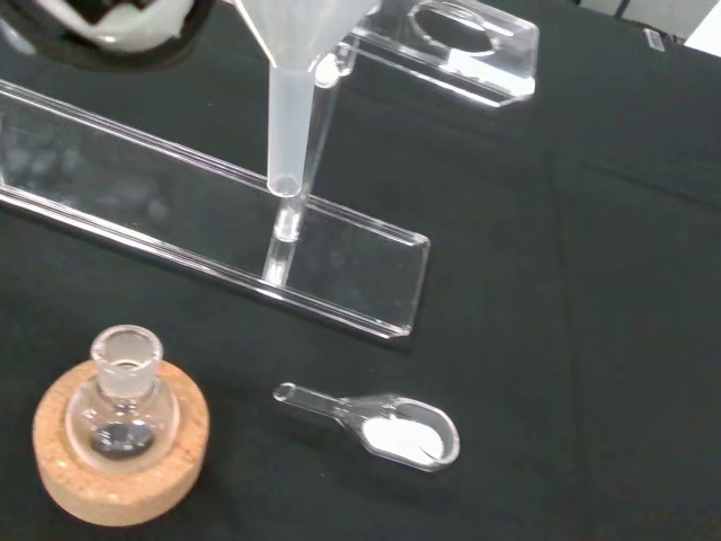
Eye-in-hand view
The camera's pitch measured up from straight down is 44°.
